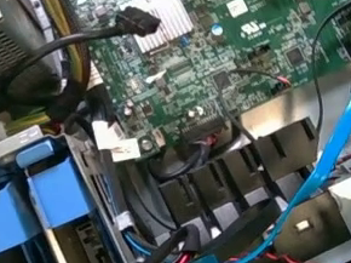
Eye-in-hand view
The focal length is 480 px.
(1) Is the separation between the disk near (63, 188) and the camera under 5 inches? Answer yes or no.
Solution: No.
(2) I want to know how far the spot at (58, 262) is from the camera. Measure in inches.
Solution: 8.7 inches.
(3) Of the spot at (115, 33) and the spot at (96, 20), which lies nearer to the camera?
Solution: The spot at (115, 33).
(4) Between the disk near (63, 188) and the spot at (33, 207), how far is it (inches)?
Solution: 1.2 inches.
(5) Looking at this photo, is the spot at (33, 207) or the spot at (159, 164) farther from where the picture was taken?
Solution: The spot at (159, 164).
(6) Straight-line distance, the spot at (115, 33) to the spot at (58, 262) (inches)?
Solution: 5.3 inches.
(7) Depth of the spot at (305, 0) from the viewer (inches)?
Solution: 14.9 inches.
